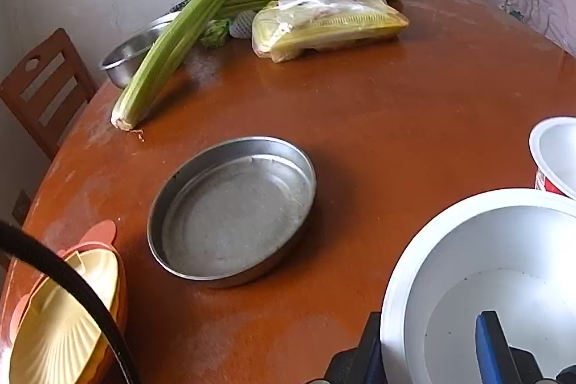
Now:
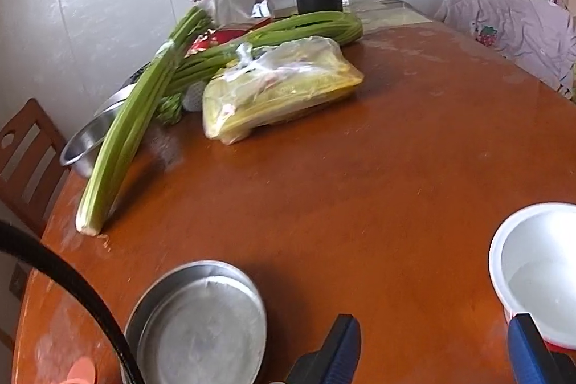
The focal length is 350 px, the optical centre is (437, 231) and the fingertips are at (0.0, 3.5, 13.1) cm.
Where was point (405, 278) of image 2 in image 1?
[448, 172]
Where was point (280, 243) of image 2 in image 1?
[329, 135]
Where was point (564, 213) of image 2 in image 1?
out of view
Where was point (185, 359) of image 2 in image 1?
[218, 224]
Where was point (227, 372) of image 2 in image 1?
[263, 234]
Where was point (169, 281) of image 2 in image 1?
[212, 155]
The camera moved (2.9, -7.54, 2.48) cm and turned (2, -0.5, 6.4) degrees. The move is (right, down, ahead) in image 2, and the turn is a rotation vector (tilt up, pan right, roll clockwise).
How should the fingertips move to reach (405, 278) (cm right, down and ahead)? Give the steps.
In image 1: (448, 172)
Lens distortion: small
With the camera's turn undone = (448, 172) rotated by (-2, 0.5, -6.4) degrees = (445, 183)
Parallax in y = 183 − 278 = -95 px
Pixels from centre = 183 − 231 = -48 px
Depth = (focal length × move down − pixels from centre × move ahead) ÷ parallax = (350 × (-7.54) − (-48) × 2.48) ÷ (-95) = (-2639 − (-119.04)) ÷ (-95) = -2519.96 ÷ (-95) = 26.5 cm
Right of the camera = (x − centre x) × depth ÷ focal length = (405 − 437) × 26.5 ÷ 350 = -2.4 cm
Down from the camera = (y − centre y) × depth ÷ focal length = (278 − 231) × 26.5 ÷ 350 = 3.6 cm
Offset = (right, down, depth) − fingertips = (-2.4, 3.6, 26.5) − (0.0, 3.5, 13.1) = (-2.4, 0.1, 13.4) cm
Between the fingers? no
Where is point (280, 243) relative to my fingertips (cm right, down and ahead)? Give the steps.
In image 1: (329, 135)
Lens distortion: too large to triangulate
Depth ≈ 27.9 cm
Right of the camera ≈ -13.4 cm
Down from the camera ≈ 1.0 cm
Offset = (right, down, depth) − fingertips = (-13.4, 1.0, 27.9) − (0.0, 3.5, 13.1) = (-13.4, -2.5, 14.8) cm
Between the fingers? no
